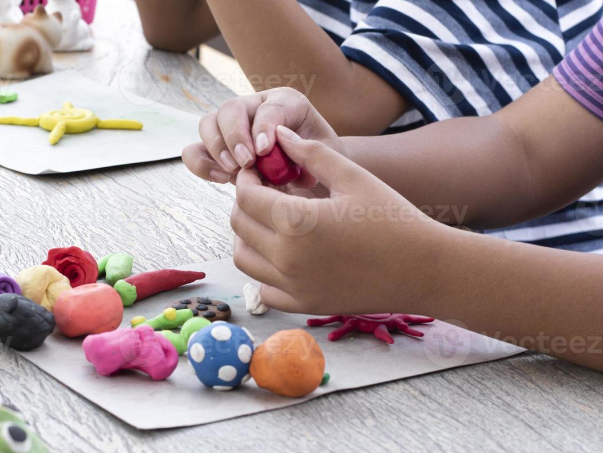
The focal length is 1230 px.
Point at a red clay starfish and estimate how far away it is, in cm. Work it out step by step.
Pixel: (373, 325)
Opposite edges: (308, 323), (432, 320)
Size in pixels = √((432 - 308)² + (323 - 320)²) = 124 px
True size ≈ 5.7 cm
Depth = focal length × true size / size in pixels = 1230 × 5.7 / 124 = 56.5 cm
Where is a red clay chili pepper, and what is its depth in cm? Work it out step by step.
Pixel: (154, 284)
Opposite edges: (118, 291), (205, 274)
Size in pixels = √((205 - 118)² + (291 - 274)²) = 89 px
True size ≈ 4.2 cm
Depth = focal length × true size / size in pixels = 1230 × 4.2 / 89 = 58.0 cm
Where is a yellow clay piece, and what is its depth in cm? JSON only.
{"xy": [69, 122], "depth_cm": 78.3}
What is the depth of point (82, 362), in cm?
52.3
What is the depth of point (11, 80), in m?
0.893
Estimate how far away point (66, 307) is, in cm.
53.8
